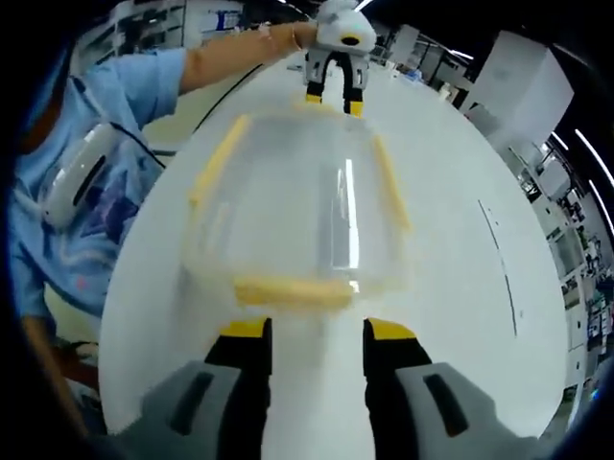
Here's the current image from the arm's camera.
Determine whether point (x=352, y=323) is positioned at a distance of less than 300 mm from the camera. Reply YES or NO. YES
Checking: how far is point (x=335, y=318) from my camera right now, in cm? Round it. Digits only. 16
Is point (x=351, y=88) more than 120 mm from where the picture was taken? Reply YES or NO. YES
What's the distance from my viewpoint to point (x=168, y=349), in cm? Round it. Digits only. 11
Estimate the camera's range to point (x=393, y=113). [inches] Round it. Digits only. 18
